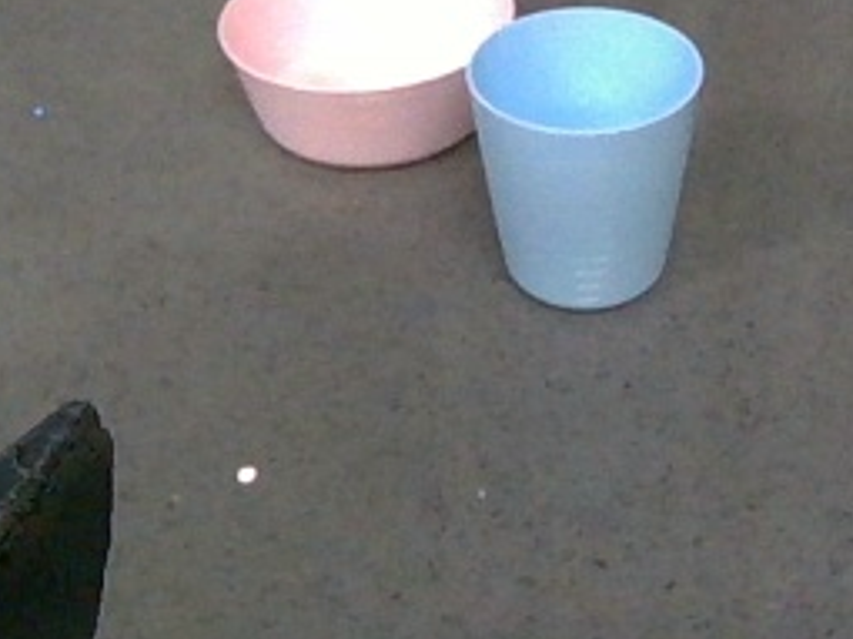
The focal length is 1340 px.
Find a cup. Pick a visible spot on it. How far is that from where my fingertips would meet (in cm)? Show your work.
Where the fingertips would meet: at (650, 435), depth: about 10.0 cm
Cup: at (587, 95), depth: about 46.8 cm
Ahead = object depth - fingertip depth = 46.8 - 10.0 = 36.8 cm
Right of the fingertips: about 0.6 cm
Down from the fingertips: about -3.7 cm
Total distance = sqrt(ahead^2 + right^2 + down^2) = sqrt(36.8^2 + 0.6^2 + (-3.7)^2) = 37.0 cm
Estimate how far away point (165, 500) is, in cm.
38.9
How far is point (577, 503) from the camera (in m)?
0.385
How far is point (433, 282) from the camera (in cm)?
46.9
